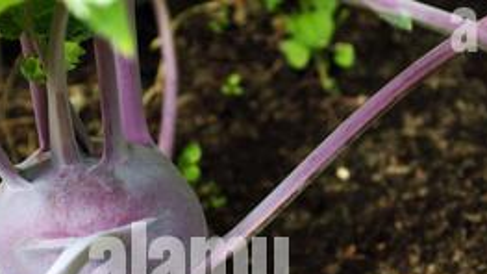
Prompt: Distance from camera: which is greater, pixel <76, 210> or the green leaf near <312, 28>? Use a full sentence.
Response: Measured from the camera, the farther of pixel <76, 210> and the green leaf near <312, 28> is the green leaf near <312, 28>.

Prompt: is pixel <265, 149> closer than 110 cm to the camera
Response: Yes

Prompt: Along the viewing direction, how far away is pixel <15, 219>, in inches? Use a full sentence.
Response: In this image, the depth of pixel <15, 219> is roughly 22.7 in.

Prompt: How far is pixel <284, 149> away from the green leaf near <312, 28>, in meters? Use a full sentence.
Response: Between pixel <284, 149> and the green leaf near <312, 28>, the distance is 0.058 m.

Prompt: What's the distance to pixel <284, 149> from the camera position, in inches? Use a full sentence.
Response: From where the picture was taken, pixel <284, 149> is about 32.3 in away.

